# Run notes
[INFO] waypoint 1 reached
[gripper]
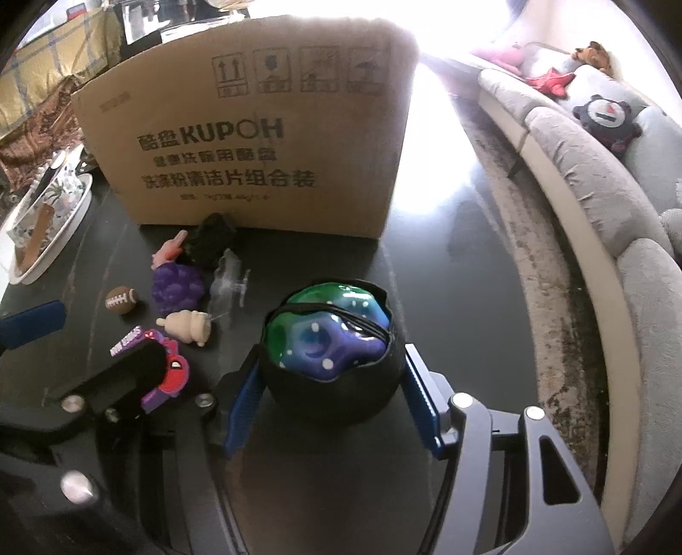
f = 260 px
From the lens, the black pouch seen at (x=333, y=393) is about 8cm away.
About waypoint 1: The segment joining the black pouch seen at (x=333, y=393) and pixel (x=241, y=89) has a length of 14cm.
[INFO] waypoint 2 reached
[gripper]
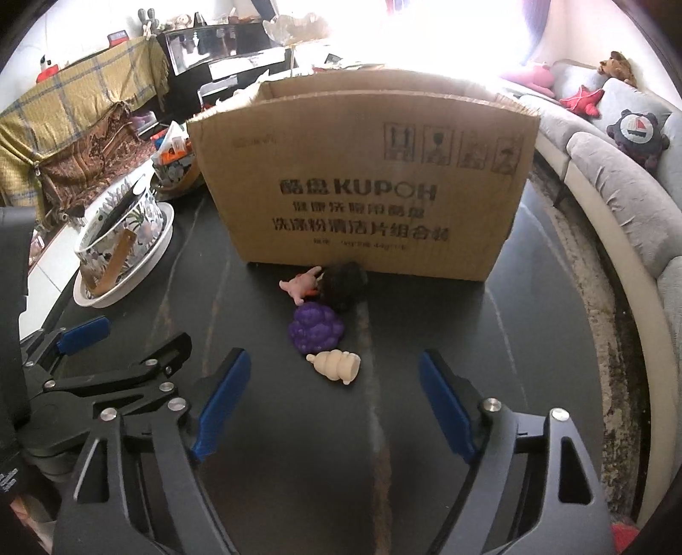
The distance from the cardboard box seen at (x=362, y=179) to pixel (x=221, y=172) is 10cm.
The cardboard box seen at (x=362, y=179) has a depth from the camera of 15cm.
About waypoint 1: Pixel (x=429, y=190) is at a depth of 23cm.
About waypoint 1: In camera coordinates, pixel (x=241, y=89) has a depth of 10cm.
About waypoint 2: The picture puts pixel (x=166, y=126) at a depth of 125cm.
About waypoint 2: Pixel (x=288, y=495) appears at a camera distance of 12cm.
